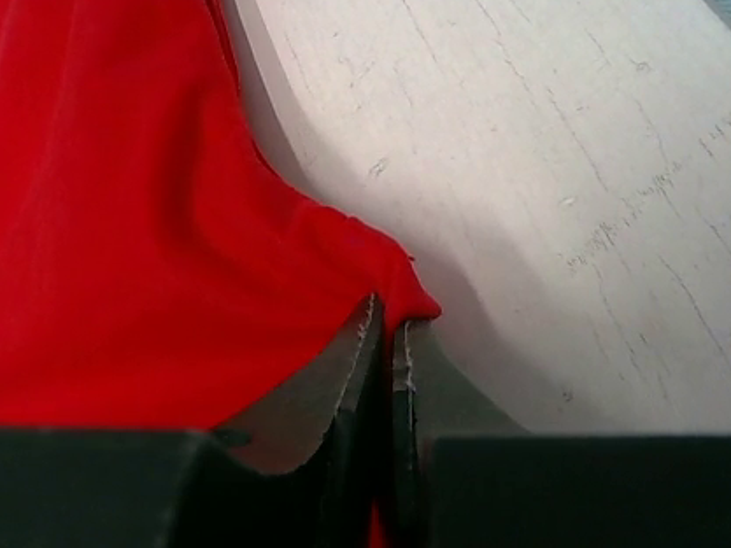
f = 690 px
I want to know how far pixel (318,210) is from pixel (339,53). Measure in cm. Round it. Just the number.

5

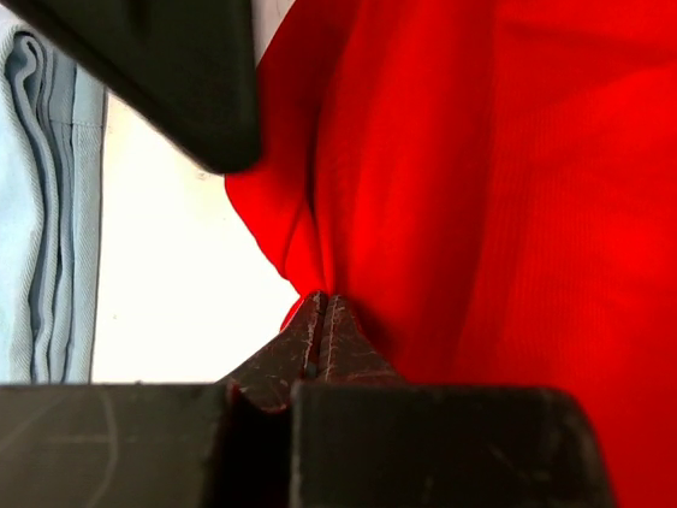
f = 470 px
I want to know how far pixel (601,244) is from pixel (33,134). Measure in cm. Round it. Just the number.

29

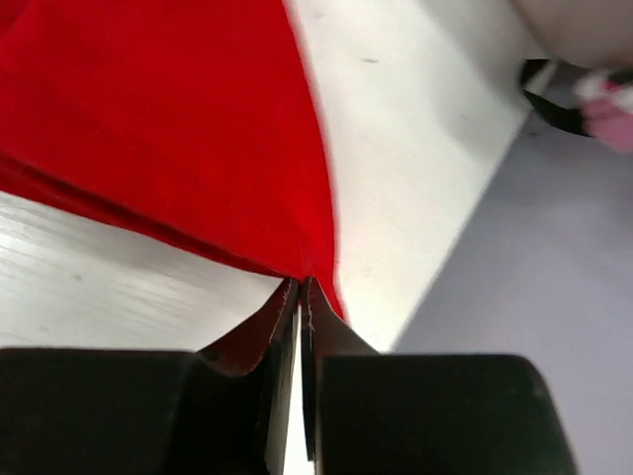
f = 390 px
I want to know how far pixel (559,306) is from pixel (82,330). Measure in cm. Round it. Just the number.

27

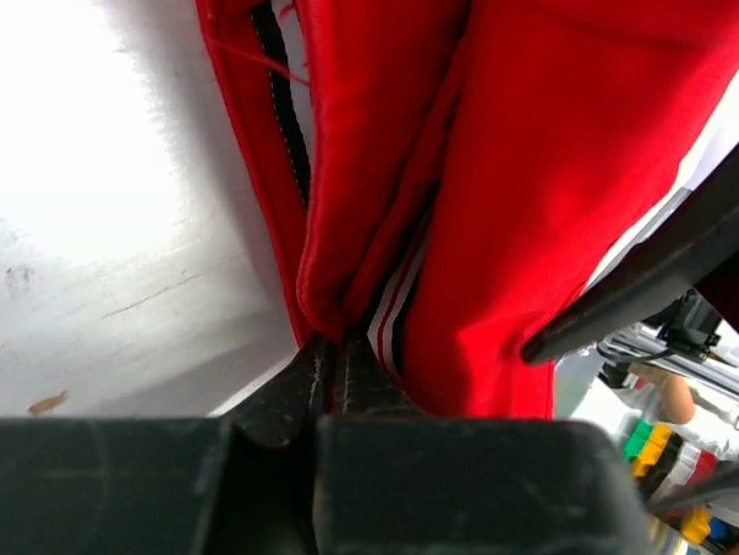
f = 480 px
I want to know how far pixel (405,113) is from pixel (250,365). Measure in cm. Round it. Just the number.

8

